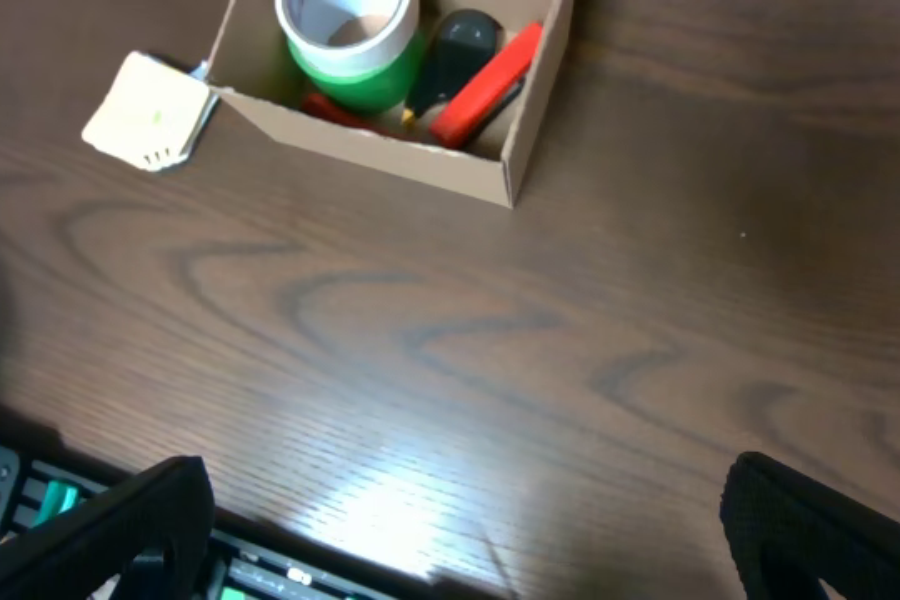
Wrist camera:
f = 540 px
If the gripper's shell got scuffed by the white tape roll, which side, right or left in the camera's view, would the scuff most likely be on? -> left
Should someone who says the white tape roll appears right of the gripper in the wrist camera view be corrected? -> yes
